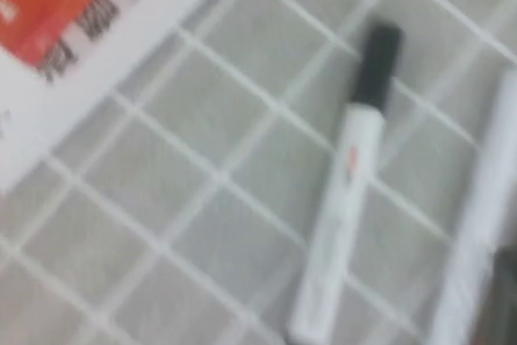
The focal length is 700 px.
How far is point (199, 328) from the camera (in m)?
0.293
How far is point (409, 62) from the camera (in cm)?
30.0
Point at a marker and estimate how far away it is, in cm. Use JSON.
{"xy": [346, 209], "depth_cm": 29.5}
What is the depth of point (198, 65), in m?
0.303
